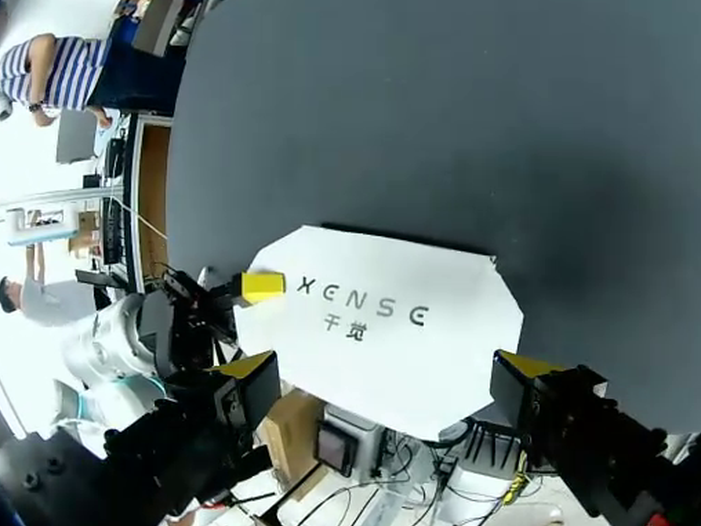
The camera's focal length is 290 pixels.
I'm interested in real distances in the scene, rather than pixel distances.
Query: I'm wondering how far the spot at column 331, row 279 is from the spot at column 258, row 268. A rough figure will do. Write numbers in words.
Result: Eighty-six millimetres
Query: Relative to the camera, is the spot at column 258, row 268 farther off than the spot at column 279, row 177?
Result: No
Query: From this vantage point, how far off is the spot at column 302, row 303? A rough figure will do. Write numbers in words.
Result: Two hundred fifty-four millimetres
